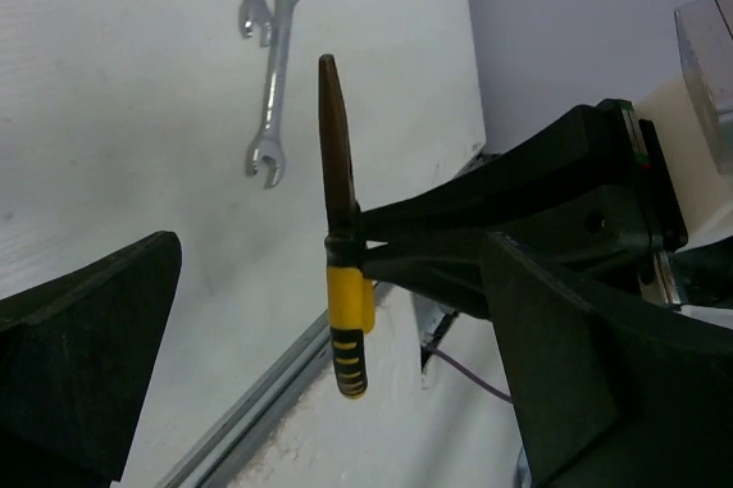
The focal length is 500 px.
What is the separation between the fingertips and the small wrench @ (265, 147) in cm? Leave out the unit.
19.7
